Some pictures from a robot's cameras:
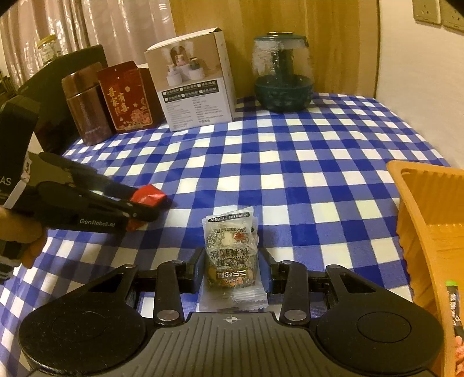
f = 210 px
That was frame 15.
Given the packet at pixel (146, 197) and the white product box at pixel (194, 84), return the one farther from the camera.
the white product box
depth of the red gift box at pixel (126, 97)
About 395 mm from the camera.
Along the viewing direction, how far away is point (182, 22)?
360 mm or so.
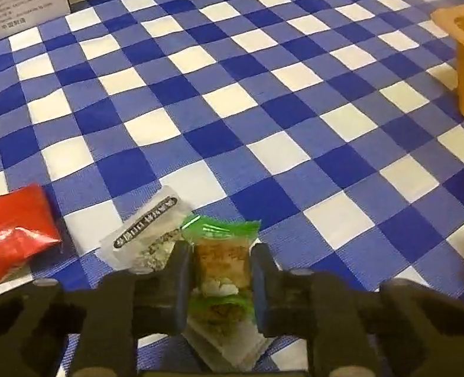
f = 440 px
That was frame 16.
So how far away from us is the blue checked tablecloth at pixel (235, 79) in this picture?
Roughly 297 mm.
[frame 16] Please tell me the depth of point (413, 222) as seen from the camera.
About 219 mm from the camera.
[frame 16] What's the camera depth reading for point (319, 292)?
It's 95 mm away.
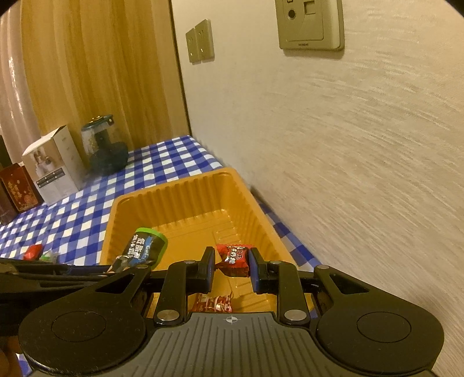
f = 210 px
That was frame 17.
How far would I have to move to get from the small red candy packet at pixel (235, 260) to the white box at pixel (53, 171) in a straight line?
600 mm
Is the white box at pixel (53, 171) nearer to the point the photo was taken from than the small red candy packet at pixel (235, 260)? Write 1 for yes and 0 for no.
0
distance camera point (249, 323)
The depth is 54 mm.
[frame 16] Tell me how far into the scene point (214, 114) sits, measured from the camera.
I'd say 273 mm.
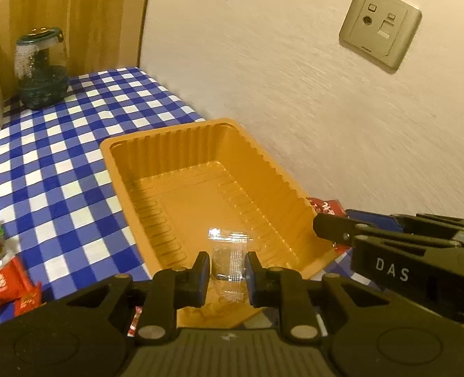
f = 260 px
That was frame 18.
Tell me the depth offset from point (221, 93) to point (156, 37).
Around 86 mm, I think.
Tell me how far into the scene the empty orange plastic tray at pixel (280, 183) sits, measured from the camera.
Estimated at 345 mm.
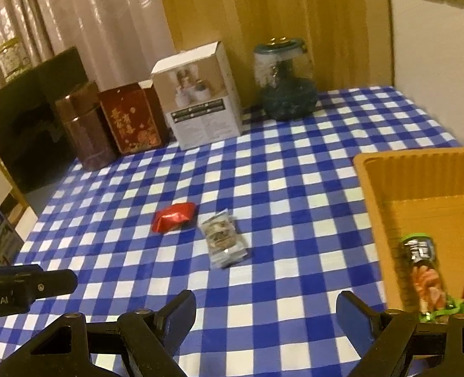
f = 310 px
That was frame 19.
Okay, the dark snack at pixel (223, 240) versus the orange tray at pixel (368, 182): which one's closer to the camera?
The orange tray is nearer the lens.
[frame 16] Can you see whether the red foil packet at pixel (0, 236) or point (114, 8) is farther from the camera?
That's point (114, 8).
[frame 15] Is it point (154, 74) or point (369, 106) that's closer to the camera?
Pretty sure it's point (154, 74).
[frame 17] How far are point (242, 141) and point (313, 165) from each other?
About 179 mm.
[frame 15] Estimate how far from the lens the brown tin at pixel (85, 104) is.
Around 385 mm.
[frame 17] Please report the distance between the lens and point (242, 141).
It's roughly 377 mm from the lens.
